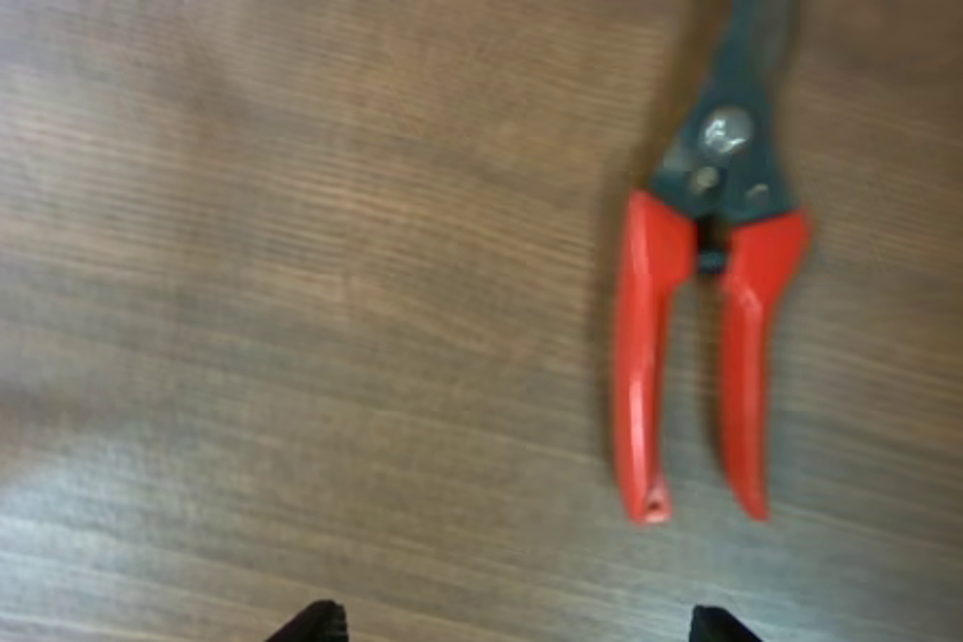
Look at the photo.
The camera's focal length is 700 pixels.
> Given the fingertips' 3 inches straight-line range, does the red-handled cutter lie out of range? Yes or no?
yes
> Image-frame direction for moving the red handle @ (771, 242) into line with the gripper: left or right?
left
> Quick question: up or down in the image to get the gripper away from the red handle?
down
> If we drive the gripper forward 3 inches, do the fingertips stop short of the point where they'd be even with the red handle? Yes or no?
yes
